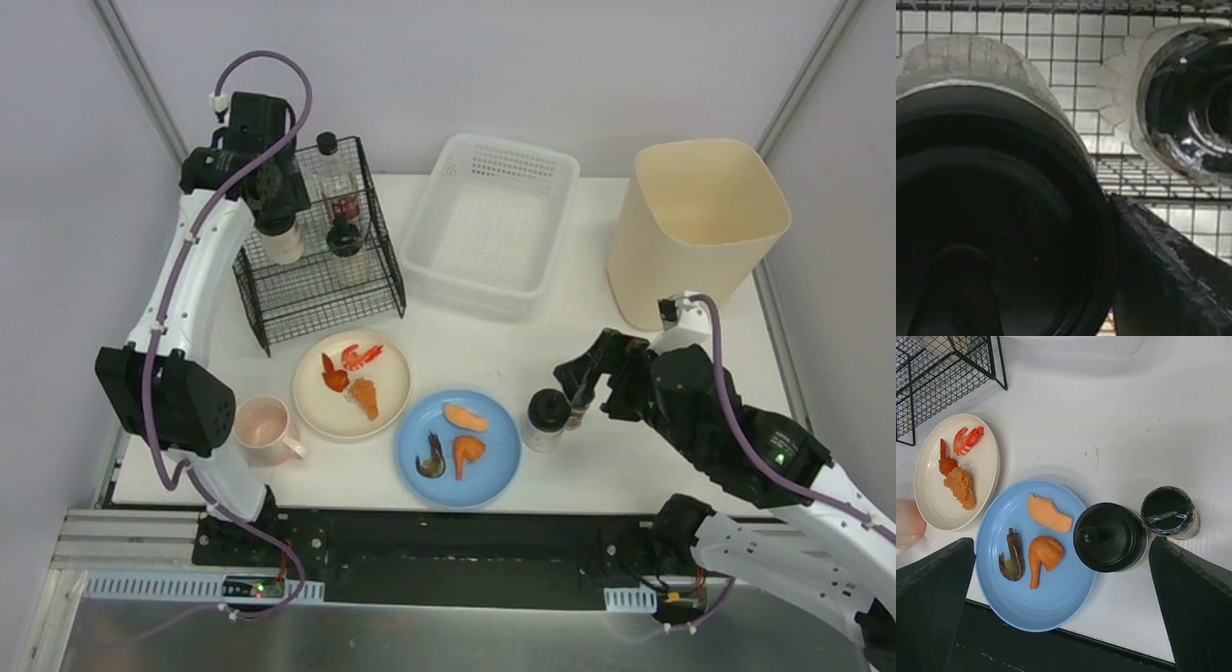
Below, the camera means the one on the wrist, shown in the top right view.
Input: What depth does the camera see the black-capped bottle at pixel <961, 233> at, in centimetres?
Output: About 12.4cm.
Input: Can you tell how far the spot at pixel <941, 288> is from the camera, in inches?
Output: About 4.3in.
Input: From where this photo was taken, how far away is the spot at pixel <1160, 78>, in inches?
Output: About 10.3in.
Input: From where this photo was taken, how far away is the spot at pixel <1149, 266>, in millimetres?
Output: About 114mm.
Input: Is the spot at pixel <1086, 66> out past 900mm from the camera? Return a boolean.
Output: False
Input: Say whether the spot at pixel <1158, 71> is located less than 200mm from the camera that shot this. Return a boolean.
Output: False
